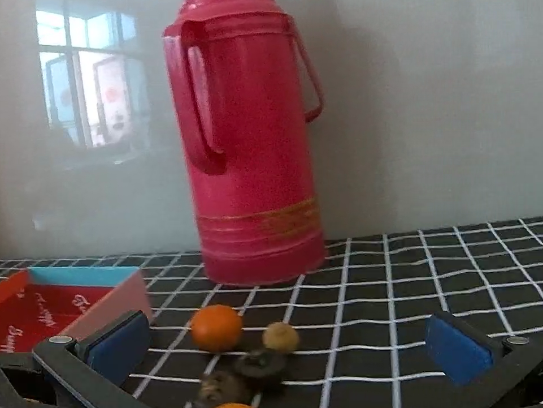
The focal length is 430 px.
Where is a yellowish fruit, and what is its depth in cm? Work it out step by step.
Location: (280, 336)
Opposite edges: (263, 331), (299, 343)
Apparent size = √((299 - 263)² + (343 - 331)²) = 38 px
True size ≈ 2.9 cm
Depth = focal length · true size / apparent size = 430 · 2.9 / 38 = 32.8 cm
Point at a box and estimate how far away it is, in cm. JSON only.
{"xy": [24, 308], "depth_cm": 40.5}
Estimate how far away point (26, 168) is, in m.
0.661
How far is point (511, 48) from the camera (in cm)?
48.1
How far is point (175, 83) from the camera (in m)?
0.382
